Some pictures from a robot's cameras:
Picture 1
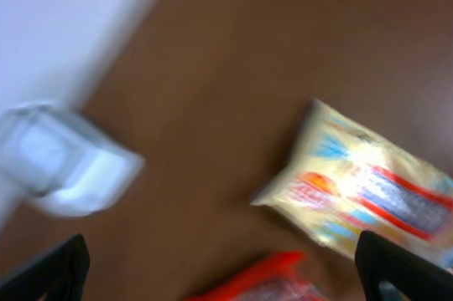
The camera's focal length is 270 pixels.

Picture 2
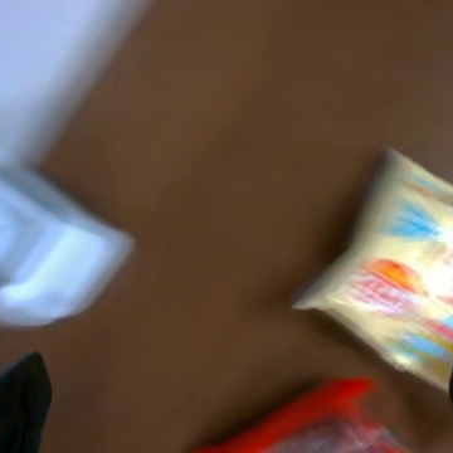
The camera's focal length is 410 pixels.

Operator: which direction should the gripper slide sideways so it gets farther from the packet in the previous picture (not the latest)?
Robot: Left
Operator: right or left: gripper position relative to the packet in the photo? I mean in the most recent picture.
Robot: Left
